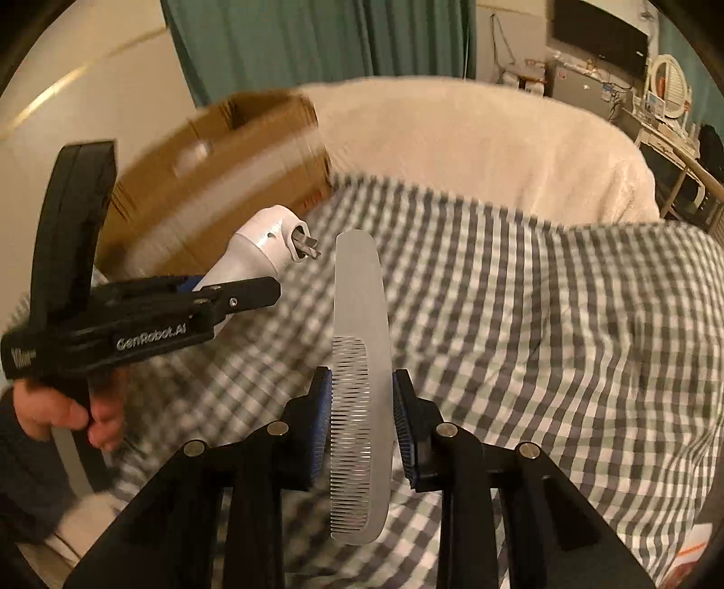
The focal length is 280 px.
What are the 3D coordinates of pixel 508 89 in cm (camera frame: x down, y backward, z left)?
(-41.3, -36.3, -28.6)

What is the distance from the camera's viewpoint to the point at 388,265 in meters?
0.277

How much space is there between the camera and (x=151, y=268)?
0.185 m

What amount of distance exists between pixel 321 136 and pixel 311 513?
1.069 feet

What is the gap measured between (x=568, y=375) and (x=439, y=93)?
1.501ft

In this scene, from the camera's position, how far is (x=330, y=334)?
24.3cm

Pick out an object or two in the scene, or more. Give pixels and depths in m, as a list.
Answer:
- cream blanket (475,150): 0.315 m
- comb (359,376): 0.122 m

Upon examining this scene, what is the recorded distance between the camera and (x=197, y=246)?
20.7cm

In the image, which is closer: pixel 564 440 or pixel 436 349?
pixel 564 440

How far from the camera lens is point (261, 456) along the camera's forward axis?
0.064m

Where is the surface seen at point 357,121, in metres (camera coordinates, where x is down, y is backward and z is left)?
(-0.285, -0.371, 0.007)

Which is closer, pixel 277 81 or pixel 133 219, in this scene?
pixel 133 219

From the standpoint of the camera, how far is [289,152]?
0.233 metres

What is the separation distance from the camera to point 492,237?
0.879ft

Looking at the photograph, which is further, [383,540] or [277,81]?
[277,81]

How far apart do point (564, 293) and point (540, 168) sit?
218 millimetres

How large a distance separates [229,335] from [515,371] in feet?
0.806

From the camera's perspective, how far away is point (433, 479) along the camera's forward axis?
0.064 metres
